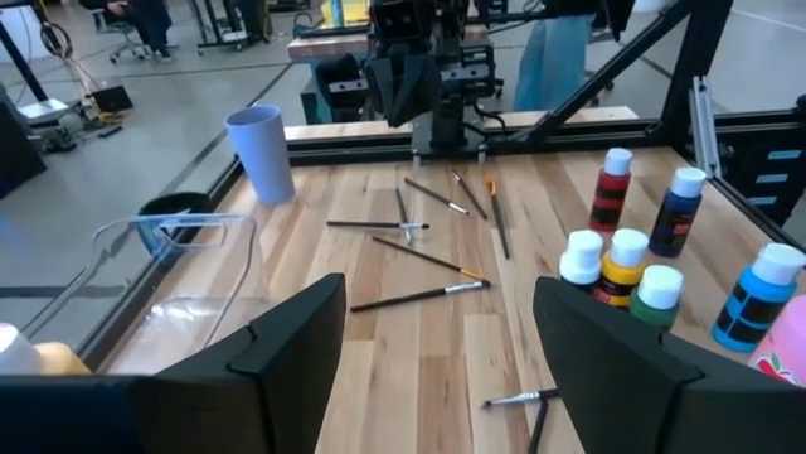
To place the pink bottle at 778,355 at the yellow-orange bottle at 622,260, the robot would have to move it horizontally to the left in the image.
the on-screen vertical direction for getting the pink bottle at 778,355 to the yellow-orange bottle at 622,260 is up
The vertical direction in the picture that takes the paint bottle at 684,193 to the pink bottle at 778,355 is down.
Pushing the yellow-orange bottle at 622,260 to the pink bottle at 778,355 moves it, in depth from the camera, closer
